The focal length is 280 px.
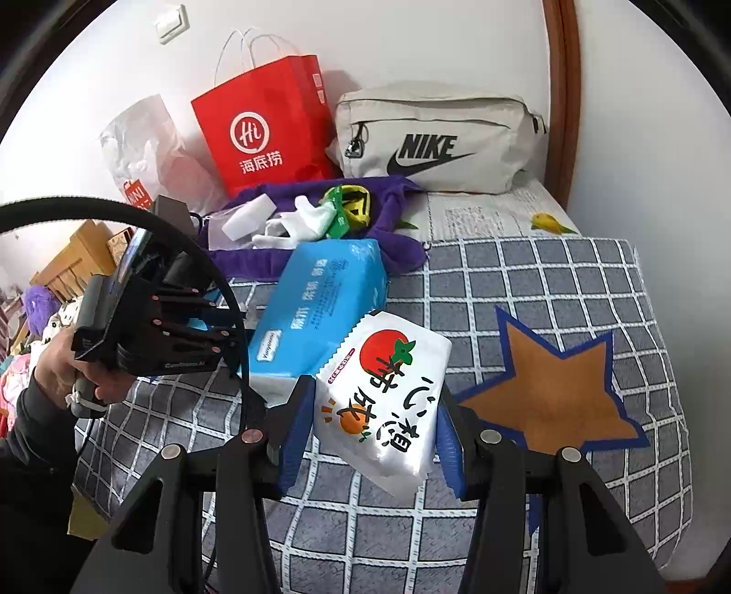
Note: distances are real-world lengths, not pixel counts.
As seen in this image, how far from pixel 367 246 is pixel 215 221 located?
314mm

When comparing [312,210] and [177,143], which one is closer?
[312,210]

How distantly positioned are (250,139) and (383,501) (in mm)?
557

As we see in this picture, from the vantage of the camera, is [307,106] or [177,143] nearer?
[307,106]

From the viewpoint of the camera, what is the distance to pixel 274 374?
0.596ft

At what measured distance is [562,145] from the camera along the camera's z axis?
433 mm

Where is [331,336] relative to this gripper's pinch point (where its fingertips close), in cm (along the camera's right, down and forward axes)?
(-2.9, -1.9, 6.5)

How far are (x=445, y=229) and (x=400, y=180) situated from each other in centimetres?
11.9

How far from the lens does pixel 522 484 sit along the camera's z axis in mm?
54

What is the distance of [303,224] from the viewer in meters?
0.347

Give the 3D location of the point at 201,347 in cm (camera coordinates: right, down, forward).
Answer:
(-12.9, 2.8, 18.5)

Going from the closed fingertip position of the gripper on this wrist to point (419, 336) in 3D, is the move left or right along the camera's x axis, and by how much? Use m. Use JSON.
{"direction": "right", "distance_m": 0.019}

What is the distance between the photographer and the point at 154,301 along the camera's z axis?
5.75 inches

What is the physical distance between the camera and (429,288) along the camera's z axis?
28.4 cm

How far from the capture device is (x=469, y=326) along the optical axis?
0.249 meters

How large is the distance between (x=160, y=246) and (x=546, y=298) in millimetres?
327

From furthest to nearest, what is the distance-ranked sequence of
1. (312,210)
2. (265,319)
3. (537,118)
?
(537,118) → (312,210) → (265,319)

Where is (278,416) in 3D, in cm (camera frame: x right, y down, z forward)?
(-3.2, 3.6, 8.8)

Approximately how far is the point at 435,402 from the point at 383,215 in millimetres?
285

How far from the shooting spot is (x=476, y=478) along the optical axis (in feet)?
0.211

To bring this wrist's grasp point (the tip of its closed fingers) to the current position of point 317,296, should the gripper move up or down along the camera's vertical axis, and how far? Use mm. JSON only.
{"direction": "up", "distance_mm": 48}

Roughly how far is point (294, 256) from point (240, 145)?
1.119 feet

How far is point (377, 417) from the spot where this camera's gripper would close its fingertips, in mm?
27

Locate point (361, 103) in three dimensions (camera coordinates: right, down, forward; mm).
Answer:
(-17, -347, 376)

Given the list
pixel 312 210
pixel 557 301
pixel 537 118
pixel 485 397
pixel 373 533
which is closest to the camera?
pixel 373 533

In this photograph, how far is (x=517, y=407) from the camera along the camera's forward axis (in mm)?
186

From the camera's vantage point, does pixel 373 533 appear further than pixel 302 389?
Yes
